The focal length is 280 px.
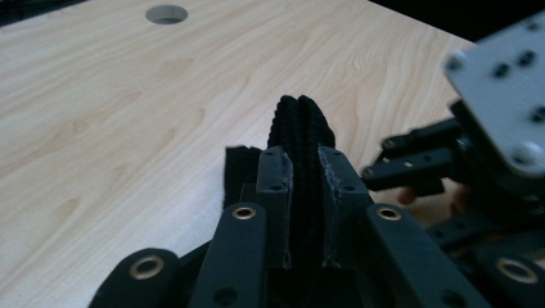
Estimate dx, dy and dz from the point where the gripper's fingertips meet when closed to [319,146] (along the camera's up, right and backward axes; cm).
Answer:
(1.1, 1.0, -0.4)

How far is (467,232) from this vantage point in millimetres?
105

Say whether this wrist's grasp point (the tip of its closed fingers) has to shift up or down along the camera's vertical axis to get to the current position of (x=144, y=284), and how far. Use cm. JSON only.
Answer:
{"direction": "down", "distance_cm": 1.7}

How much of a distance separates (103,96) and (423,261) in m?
0.273

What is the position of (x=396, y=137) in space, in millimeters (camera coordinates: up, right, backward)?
(10, 77, -174)

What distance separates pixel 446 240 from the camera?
0.107 m

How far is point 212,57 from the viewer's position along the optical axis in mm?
299

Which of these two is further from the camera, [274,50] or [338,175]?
[274,50]

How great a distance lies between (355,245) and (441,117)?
0.256 metres

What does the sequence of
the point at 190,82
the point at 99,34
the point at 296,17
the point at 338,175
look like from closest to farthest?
the point at 338,175 → the point at 190,82 → the point at 99,34 → the point at 296,17

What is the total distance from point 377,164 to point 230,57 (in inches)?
8.07

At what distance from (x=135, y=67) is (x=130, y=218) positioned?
0.164 meters

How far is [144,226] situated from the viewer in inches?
7.12

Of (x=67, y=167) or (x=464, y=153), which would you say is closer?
(x=464, y=153)

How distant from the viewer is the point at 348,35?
359 millimetres

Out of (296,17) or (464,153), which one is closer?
(464,153)

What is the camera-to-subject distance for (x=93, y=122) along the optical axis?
0.228 m

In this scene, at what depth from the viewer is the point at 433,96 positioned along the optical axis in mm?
298

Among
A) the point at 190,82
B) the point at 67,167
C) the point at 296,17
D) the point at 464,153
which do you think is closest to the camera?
the point at 464,153

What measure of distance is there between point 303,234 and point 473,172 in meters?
0.103

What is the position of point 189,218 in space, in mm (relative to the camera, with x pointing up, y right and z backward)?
(-43, -56, -187)

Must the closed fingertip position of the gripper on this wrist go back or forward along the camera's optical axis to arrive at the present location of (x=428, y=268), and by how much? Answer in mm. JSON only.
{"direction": "back", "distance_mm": 61}

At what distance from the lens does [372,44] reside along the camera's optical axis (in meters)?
0.351

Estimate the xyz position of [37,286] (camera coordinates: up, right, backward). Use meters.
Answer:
(-0.074, -0.131, -0.154)

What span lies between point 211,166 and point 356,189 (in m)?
0.153

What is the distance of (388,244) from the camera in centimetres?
6.0

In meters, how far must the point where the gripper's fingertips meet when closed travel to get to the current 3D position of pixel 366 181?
0.074
